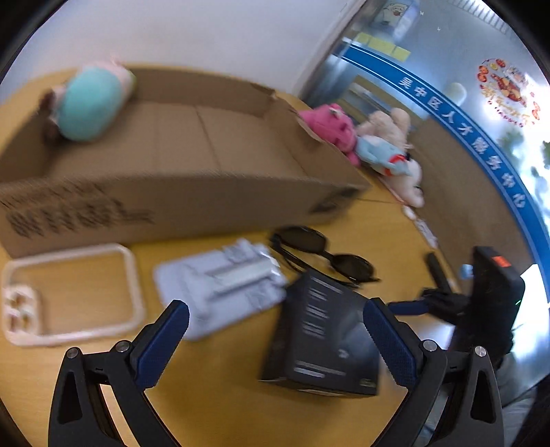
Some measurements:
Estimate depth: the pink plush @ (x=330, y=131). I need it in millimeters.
Approx. 494mm
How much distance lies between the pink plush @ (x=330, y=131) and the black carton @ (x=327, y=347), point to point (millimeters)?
Approx. 518mm
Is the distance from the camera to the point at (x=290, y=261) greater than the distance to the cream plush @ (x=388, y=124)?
No
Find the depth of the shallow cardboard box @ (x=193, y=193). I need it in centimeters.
Approx. 13.4cm
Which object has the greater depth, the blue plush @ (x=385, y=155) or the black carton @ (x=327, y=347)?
The blue plush
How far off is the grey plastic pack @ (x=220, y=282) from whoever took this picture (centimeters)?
Approx. 16.3cm
